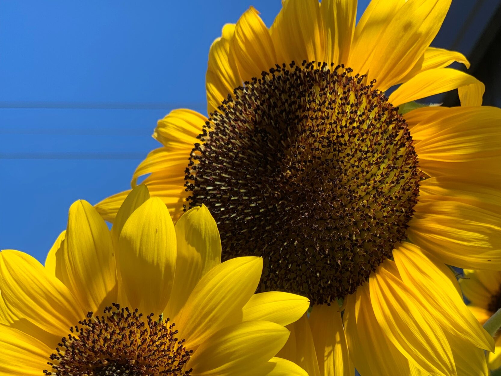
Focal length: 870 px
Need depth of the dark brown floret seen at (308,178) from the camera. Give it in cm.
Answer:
40.1 centimeters
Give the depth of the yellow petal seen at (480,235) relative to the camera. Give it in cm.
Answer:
38.7 centimeters
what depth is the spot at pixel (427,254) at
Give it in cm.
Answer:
40.5 centimeters
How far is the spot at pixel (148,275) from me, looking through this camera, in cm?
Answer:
34.2 centimeters
